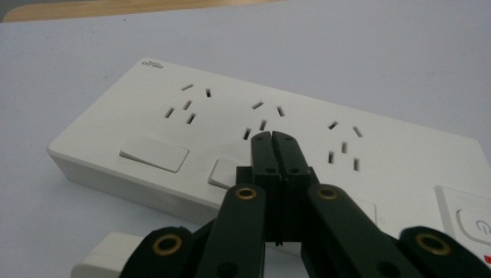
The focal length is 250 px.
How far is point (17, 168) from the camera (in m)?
0.136
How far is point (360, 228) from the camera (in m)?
0.057
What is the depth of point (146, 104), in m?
0.139
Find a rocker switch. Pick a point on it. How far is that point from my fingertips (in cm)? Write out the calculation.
Where the fingertips would meet: at (267, 155), depth: about 11.4 cm
Rocker switch: at (155, 153), depth: about 11.7 cm
Forward = object depth - fingertip depth = 11.7 - 11.4 = 0.3 cm
Right of the fingertips: about -5.2 cm
Down from the fingertips: about -0.1 cm
Total distance = sqrt(forward^2 + right^2 + down^2) = sqrt(0.3^2 + (-5.2)^2 + (-0.1)^2) = 5.2 cm
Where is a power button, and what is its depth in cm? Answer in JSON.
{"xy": [476, 222], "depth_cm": 10.9}
